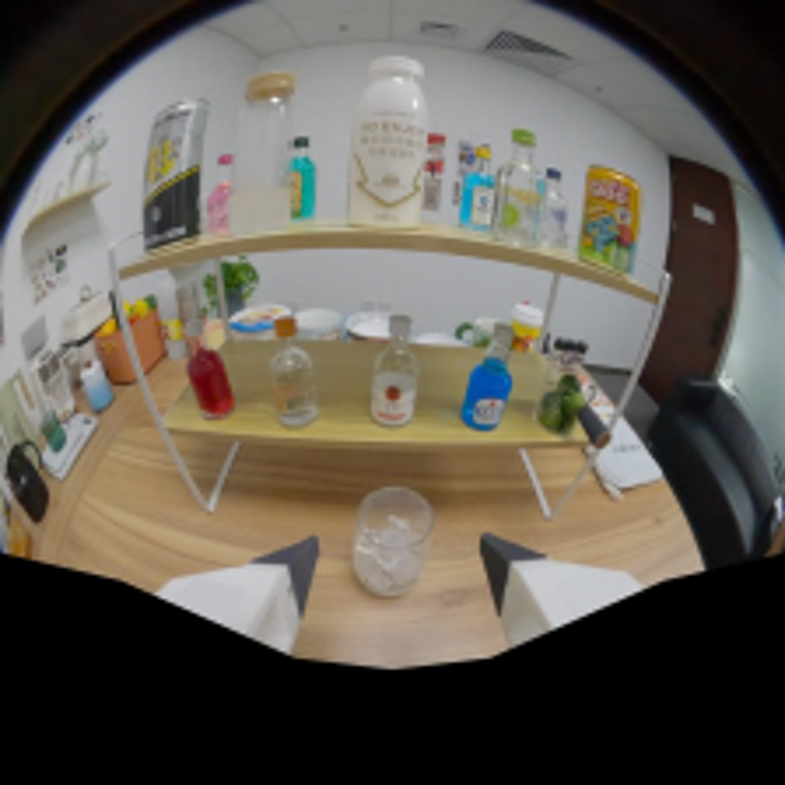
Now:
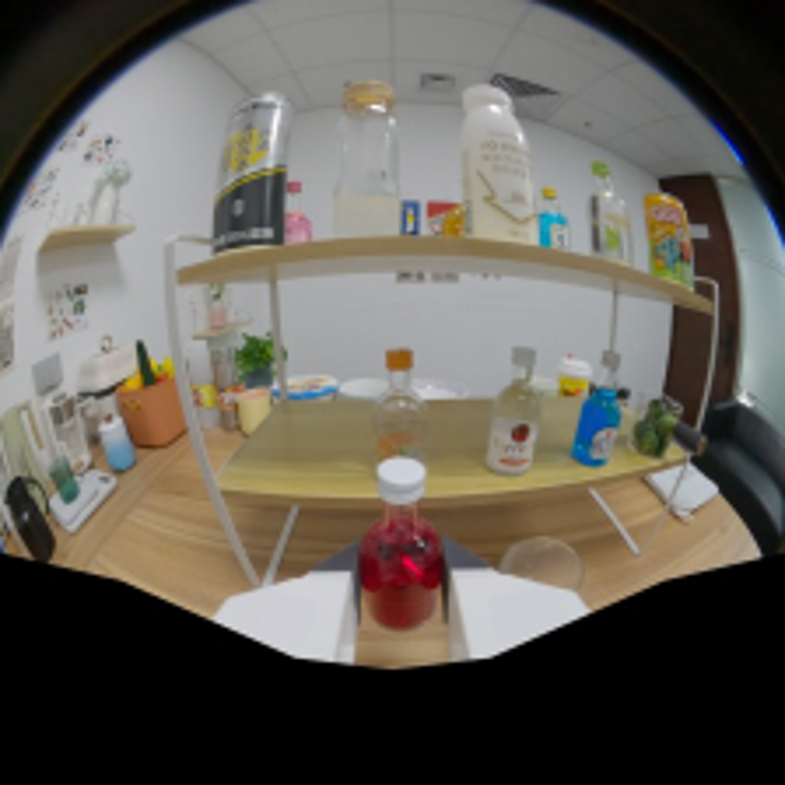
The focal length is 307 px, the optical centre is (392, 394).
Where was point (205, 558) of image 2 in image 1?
[166, 483]
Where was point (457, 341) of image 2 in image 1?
[433, 268]
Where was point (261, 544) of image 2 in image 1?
[211, 467]
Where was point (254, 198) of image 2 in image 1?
[169, 202]
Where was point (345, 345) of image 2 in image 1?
[319, 266]
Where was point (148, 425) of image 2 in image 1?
[123, 364]
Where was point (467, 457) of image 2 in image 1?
[361, 404]
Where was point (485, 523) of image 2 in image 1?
[403, 458]
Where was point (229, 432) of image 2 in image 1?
hidden
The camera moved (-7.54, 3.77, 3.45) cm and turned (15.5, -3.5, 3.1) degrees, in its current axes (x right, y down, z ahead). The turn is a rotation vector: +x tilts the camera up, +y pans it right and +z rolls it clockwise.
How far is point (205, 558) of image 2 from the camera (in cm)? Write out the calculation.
Same point in image 1: (166, 483)
Lens distortion: too large to triangulate
Depth by eye ≈ 29.9 cm
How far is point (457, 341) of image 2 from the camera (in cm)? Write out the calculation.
Same point in image 1: (433, 268)
Lens distortion: too large to triangulate
Depth by eye ≈ 202.6 cm
